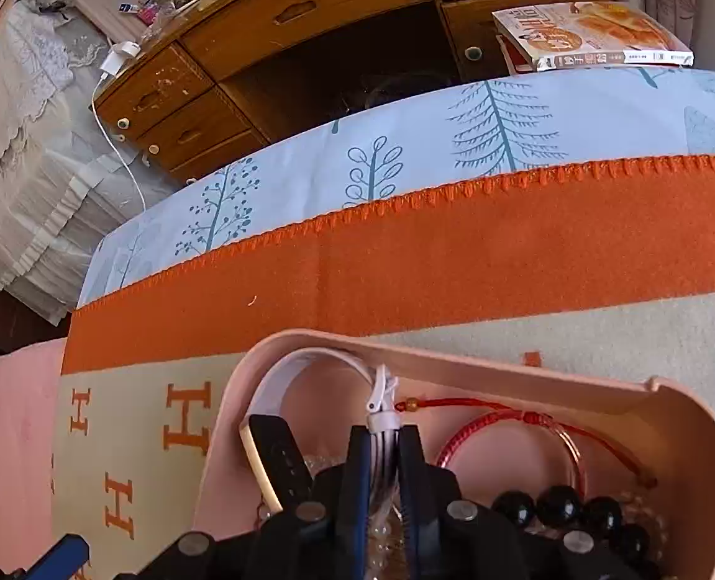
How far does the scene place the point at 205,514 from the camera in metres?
0.125

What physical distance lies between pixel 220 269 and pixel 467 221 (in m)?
0.159

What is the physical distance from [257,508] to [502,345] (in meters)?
0.132

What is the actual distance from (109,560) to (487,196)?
364 millimetres

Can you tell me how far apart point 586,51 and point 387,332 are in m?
0.433

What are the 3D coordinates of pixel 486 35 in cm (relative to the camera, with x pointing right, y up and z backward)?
(23.3, 50.1, -58.3)

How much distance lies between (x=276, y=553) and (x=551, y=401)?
0.341 ft

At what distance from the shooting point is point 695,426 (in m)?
0.070

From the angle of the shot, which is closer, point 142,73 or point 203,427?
point 203,427

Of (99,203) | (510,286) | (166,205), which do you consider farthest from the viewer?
(99,203)

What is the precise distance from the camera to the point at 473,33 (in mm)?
585

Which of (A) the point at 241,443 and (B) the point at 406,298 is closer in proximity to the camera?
(A) the point at 241,443

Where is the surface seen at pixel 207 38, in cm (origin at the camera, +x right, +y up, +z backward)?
(-31.7, 53.7, -62.4)

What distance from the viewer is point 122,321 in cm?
28.4

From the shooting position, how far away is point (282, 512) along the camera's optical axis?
7.4cm

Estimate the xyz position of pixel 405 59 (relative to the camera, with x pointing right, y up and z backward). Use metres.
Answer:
(0.103, 0.557, -0.786)

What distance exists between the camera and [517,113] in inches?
7.85

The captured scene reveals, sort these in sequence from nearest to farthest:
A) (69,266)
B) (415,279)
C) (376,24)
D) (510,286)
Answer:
(510,286) → (415,279) → (376,24) → (69,266)

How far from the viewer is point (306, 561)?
64 mm

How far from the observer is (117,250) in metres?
0.351

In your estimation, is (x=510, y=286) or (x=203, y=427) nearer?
(x=510, y=286)

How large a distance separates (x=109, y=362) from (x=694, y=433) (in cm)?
37.1

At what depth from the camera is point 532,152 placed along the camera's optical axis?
0.181 meters
